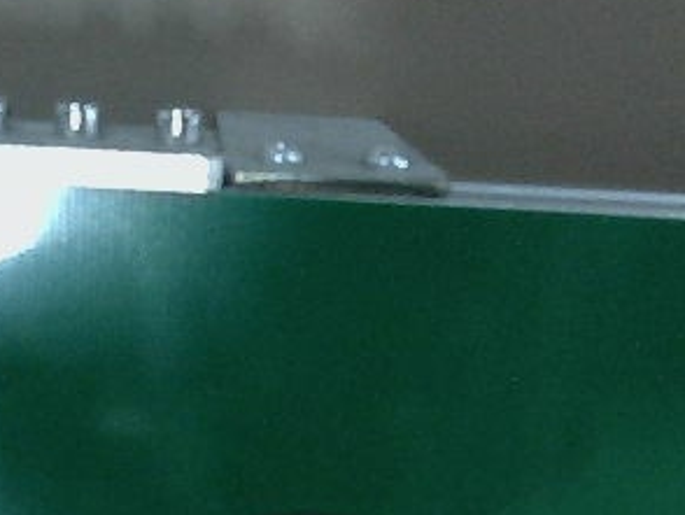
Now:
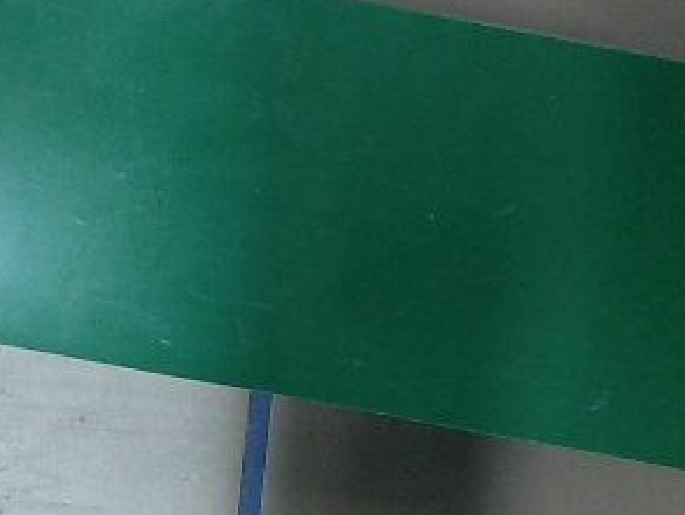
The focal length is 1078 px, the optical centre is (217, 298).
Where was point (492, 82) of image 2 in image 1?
out of view
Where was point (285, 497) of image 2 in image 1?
out of view
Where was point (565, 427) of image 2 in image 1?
out of view
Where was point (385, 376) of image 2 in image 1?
out of view
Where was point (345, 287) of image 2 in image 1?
out of view
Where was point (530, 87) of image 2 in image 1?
out of view
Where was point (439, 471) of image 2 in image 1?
out of view
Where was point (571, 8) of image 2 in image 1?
out of view
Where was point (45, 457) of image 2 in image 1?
out of view
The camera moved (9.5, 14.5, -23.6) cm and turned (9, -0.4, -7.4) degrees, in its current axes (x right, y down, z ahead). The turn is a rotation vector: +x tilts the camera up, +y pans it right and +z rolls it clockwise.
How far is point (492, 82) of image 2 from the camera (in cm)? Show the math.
Match in image 1: out of view, so can't triangulate
Estimated depth ~ 39.8 cm
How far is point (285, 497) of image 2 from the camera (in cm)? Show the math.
Match in image 1: out of view, so can't triangulate
Estimated depth ~ 48.5 cm
